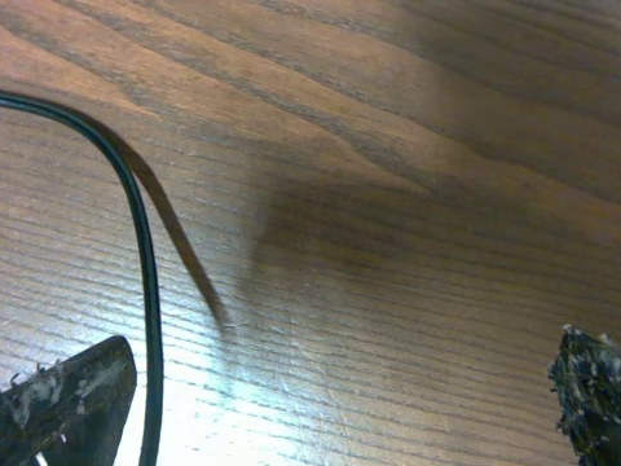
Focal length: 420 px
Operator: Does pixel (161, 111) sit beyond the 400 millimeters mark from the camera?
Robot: no
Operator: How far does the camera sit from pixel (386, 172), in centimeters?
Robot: approximately 15.5 centimeters
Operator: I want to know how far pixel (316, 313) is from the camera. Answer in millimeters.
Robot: approximately 152 millimeters
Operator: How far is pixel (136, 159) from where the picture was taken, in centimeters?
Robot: approximately 15.5 centimeters
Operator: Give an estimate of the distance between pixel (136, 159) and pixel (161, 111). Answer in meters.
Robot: approximately 0.019 meters
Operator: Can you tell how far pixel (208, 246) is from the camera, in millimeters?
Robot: approximately 153 millimeters
